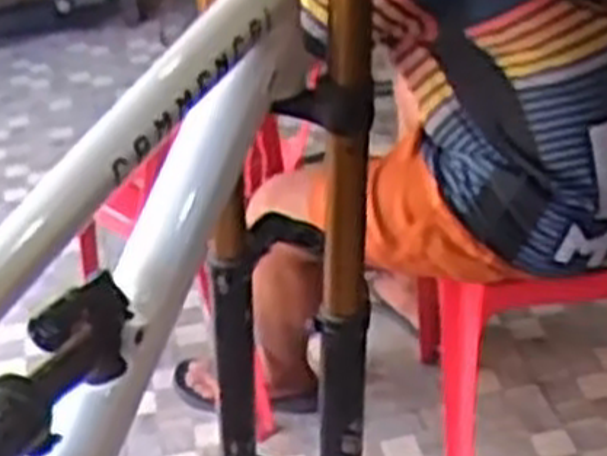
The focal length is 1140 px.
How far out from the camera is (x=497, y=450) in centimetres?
204.7

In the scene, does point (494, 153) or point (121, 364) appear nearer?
point (121, 364)

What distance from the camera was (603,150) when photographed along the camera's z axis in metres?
1.636

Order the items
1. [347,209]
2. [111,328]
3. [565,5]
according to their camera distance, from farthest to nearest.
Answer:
[565,5] → [347,209] → [111,328]

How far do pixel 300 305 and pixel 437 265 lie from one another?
0.992ft

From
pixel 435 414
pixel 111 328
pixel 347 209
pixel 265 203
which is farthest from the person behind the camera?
pixel 435 414

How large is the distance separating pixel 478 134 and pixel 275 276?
423mm

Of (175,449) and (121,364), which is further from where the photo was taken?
(175,449)

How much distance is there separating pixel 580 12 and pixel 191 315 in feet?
3.562

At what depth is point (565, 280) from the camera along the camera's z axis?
5.697 feet

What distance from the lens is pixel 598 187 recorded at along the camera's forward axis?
1.658 meters

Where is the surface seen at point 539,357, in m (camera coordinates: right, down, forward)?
(0.454, 0.251, 2.255)

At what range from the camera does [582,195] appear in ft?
5.434

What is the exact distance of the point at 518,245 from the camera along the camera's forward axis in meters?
1.683

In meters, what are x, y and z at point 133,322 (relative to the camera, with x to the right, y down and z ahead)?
(-0.133, 0.074, 0.888)

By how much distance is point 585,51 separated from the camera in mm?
1662

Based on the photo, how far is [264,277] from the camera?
6.281 ft

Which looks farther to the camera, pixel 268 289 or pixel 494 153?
pixel 268 289

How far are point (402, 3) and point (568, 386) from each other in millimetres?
908

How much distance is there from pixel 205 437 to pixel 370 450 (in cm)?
33.4

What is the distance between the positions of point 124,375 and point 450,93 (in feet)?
3.155

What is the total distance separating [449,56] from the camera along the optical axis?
1682mm

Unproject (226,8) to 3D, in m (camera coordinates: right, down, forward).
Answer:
(-0.064, -0.181, 0.940)
